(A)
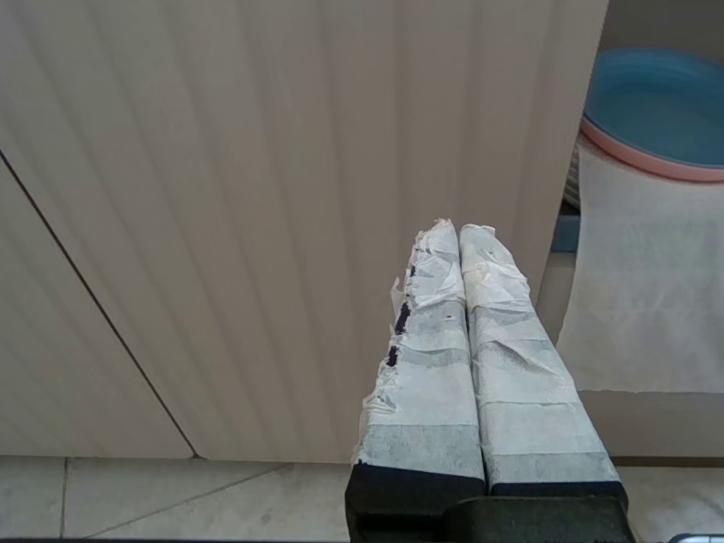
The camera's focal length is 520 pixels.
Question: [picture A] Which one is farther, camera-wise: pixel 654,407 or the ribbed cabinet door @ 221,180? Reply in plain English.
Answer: It would be pixel 654,407.

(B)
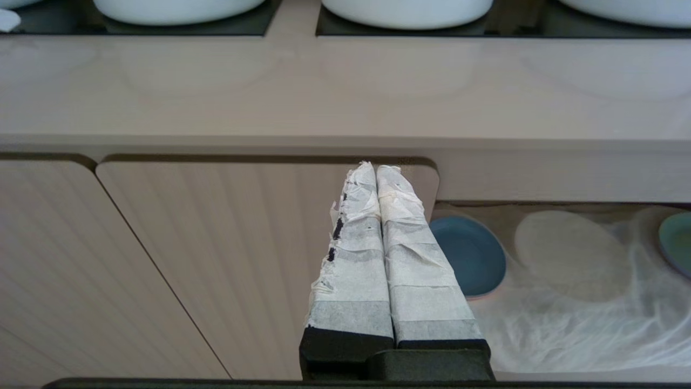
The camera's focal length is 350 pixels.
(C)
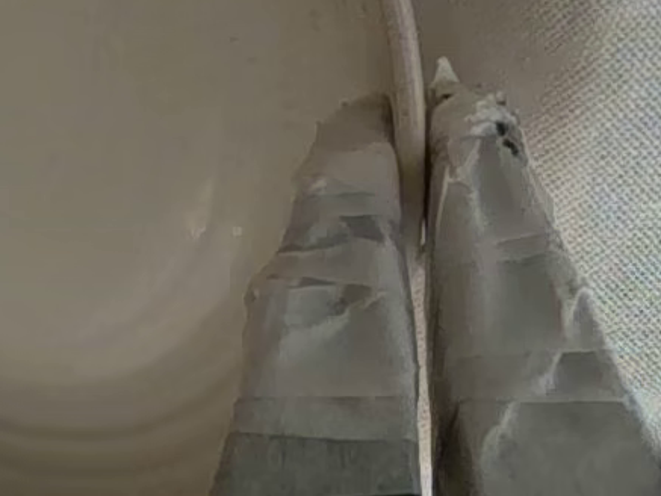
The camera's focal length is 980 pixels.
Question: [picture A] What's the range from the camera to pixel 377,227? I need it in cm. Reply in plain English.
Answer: It's about 40.0 cm away.

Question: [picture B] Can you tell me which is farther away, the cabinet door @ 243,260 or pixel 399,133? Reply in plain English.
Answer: I think the cabinet door @ 243,260.

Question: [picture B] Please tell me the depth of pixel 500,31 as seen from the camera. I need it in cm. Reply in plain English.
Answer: It's 56.9 cm away.

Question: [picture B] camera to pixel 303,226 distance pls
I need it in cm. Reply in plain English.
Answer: Looks like 45.8 cm.

